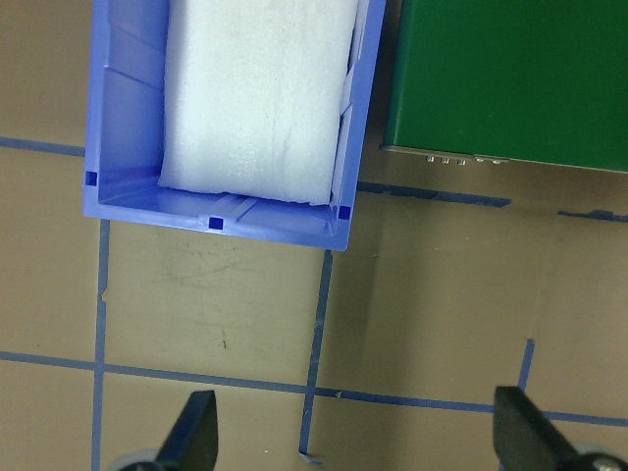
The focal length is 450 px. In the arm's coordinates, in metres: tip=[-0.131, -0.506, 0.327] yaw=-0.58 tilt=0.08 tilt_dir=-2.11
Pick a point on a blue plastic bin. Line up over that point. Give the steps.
Blue plastic bin: at (125, 117)
Where the gripper would land: (327, 234)
Gap right in the picture: about -0.163 m
Gap up in the picture: about 0.116 m
Picture right, in the arm's axes = (cos(yaw), sin(yaw)) = (cos(-0.58), sin(-0.58)) = (0.836, -0.548)
Picture up, in the arm's axes = (-sin(yaw), cos(yaw)) = (0.548, 0.836)
Move = gap right * picture right + gap up * picture up = -0.163 * (0.836, -0.548) + 0.116 * (0.548, 0.836) = (-0.073, 0.186) m
Goal = tip + move = (-0.131, -0.506) + (-0.073, 0.186) = (-0.204, -0.320) m
Length of the move = sqrt((-0.073)^2 + 0.186^2) = 0.200 m
Lined up before moving (within 0.02 m)? 0.200 >= 0.02, so no
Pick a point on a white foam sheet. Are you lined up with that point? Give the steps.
White foam sheet: at (256, 68)
Where the gripper would land: (327, 234)
Gap right in the picture: about -0.066 m
Gap up in the picture: about 0.164 m
Picture right, in the arm's axes = (cos(yaw), sin(yaw)) = (cos(-0.58), sin(-0.58)) = (0.836, -0.548)
Picture up, in the arm's axes = (-sin(yaw), cos(yaw)) = (0.548, 0.836)
Move = gap right * picture right + gap up * picture up = -0.066 * (0.836, -0.548) + 0.164 * (0.548, 0.836) = (0.035, 0.173) m
Goal = tip + move = (-0.131, -0.506) + (0.035, 0.173) = (-0.096, -0.333) m
Length of the move = sqrt(0.035^2 + 0.173^2) = 0.177 m
Lined up (within 0.02 m)? 0.177 >= 0.02, so no
